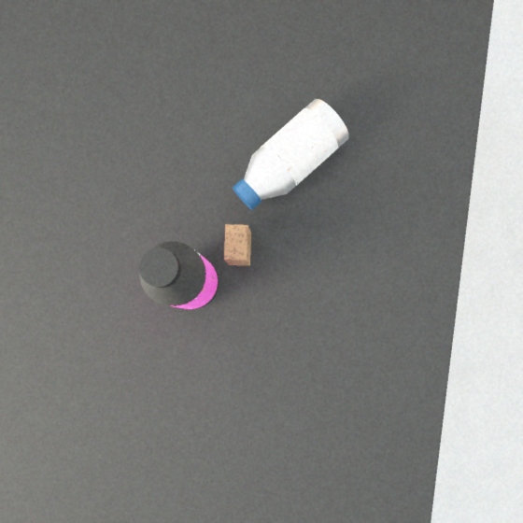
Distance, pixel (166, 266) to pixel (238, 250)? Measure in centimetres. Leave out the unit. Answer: 11.6
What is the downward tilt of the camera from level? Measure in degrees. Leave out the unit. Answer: 83
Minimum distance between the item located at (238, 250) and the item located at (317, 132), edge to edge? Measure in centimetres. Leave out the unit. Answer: 2.0
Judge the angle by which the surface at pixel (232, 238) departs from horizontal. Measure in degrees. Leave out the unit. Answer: 0
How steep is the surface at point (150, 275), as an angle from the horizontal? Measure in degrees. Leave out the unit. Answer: 0
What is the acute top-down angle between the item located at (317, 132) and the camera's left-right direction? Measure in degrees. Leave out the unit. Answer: 42
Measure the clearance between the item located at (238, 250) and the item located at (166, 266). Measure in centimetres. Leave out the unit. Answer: 1.5
